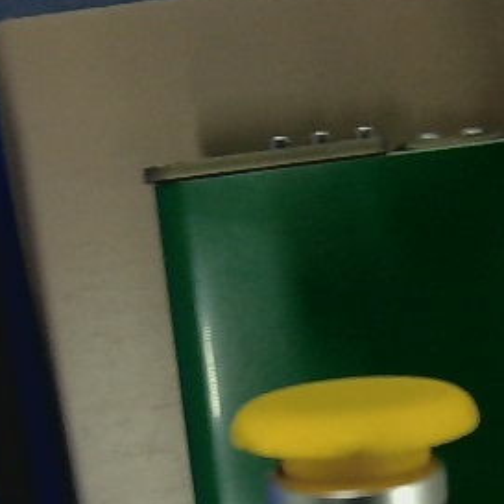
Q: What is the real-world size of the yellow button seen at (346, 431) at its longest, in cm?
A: 4.3 centimeters
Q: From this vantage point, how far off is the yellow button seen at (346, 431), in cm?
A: 14.3 centimeters
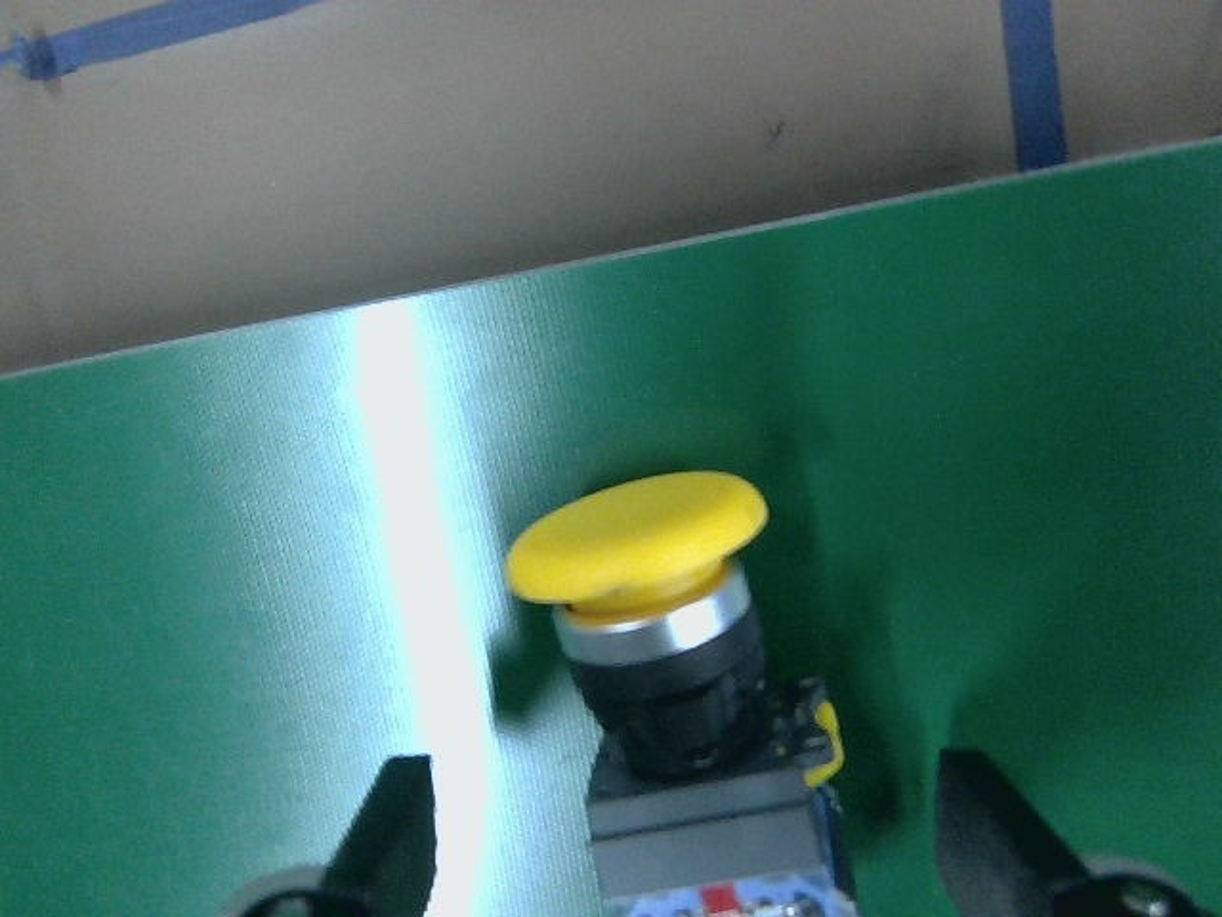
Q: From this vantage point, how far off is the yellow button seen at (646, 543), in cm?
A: 13.1 centimeters
